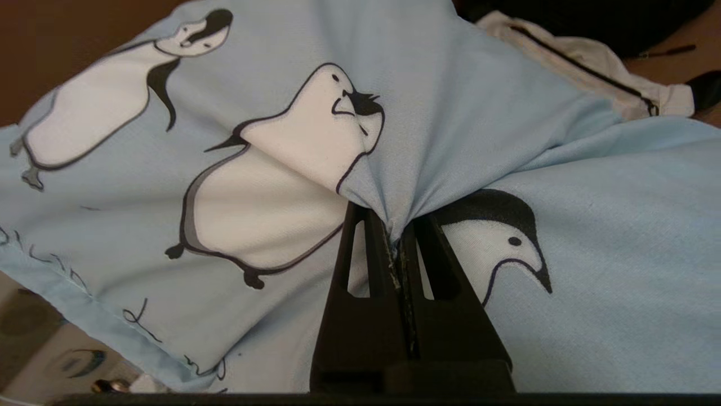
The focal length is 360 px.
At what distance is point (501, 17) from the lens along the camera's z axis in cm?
60.1

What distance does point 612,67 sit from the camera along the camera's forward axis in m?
0.53

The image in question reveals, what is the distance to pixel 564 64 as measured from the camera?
20.11 inches

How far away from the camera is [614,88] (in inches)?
19.60

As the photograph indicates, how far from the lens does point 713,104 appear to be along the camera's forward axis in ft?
1.67

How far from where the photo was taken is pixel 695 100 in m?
0.52

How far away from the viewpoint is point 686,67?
56.4cm

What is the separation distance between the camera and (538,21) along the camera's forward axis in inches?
22.86

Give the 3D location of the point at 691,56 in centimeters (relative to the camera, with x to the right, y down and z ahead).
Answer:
(52.5, -23.4, 56.6)
